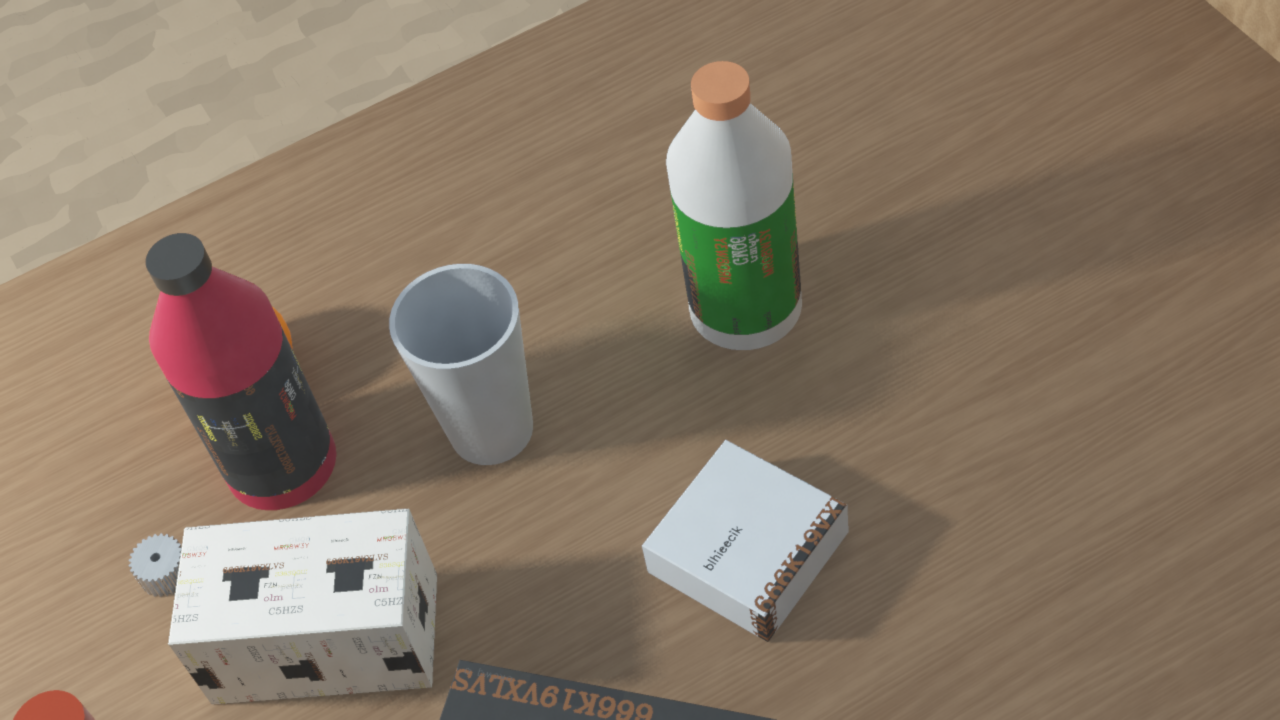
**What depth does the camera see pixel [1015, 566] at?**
95.8 cm.

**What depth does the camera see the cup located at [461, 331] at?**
101.6 cm.

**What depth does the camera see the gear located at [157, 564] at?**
100.0 cm.

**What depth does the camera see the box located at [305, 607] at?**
91.1 cm.

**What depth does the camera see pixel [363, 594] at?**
91.1 cm.

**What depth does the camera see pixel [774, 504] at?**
96.2 cm.

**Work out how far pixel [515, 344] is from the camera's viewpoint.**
96.2 cm.

